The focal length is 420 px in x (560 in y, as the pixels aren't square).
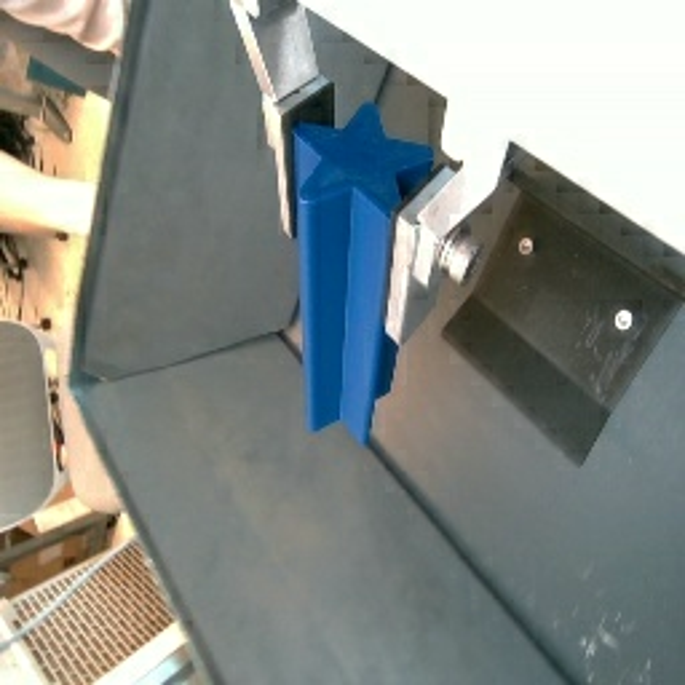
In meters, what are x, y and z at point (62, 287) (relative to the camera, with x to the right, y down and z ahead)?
(-1.530, -0.232, 2.329)

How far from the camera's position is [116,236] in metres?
0.42

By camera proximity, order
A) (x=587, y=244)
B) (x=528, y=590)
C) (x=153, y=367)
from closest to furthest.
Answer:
(x=587, y=244) → (x=528, y=590) → (x=153, y=367)

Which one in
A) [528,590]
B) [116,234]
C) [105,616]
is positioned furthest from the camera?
[105,616]

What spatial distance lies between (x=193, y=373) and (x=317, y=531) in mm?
198

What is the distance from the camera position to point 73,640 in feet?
3.73

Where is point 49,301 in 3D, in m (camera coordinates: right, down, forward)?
(-1.686, -0.184, 2.444)

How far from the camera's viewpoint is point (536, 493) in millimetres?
332

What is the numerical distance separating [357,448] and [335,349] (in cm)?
27.1

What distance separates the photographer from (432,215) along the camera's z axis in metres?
0.11

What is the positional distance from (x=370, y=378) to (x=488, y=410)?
23.5 cm

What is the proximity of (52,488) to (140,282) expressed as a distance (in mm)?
1165

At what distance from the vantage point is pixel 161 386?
0.47 m

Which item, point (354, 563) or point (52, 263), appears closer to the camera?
point (354, 563)

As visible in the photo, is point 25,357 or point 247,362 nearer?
point 247,362

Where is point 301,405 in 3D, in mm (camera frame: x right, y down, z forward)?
(-36, 50, 441)

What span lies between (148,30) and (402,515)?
1.292ft

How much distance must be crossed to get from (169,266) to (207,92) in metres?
0.14

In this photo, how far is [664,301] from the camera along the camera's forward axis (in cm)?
27.2

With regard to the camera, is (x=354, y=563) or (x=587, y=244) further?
(x=354, y=563)

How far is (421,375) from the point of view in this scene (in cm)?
38.4

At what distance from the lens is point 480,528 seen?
1.184ft

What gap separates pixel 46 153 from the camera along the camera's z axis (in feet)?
7.58
